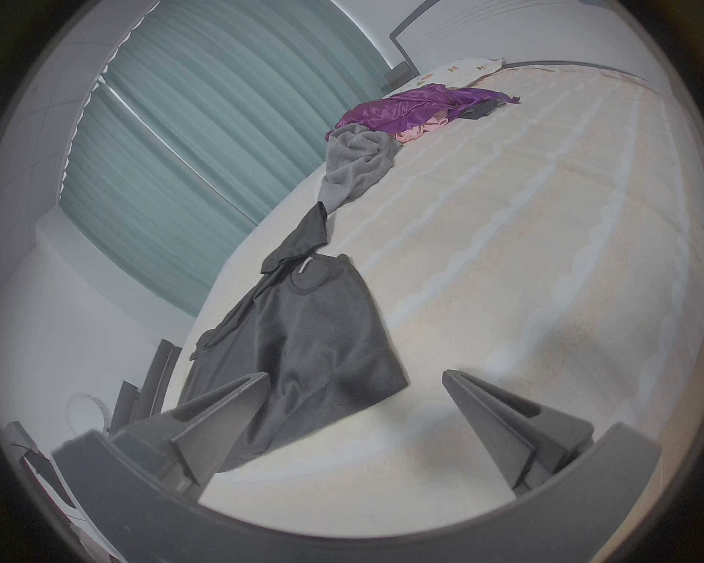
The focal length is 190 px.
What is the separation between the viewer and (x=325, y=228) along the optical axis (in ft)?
1.029

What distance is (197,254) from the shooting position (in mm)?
1567

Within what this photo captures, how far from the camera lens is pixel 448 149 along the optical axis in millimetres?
246

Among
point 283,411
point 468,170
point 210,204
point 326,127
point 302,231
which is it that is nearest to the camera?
point 283,411

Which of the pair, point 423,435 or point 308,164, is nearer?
point 423,435

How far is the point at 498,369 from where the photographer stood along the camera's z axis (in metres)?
0.085

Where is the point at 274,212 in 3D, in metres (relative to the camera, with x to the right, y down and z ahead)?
(-0.457, -0.410, 1.041)

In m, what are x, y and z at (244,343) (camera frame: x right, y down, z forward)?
(-0.179, 0.103, 0.285)

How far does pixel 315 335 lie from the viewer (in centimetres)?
18.7

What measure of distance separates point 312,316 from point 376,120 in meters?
0.449

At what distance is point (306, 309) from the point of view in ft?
0.743

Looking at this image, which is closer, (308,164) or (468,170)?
(468,170)

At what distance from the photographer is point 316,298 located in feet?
0.733

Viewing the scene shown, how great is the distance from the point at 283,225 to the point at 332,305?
523mm

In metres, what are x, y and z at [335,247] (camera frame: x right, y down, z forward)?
(-0.023, -0.050, 0.275)

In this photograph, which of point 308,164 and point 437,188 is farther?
point 308,164

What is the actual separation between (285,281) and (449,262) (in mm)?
259

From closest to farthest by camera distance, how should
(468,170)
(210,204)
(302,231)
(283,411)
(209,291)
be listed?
(283,411)
(468,170)
(302,231)
(210,204)
(209,291)

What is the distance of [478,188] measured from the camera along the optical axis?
16.4 centimetres

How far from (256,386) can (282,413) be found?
10.5cm

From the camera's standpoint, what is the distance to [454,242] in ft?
0.498

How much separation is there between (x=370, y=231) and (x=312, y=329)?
14.1 cm

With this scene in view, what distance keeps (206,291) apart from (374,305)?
2382 mm
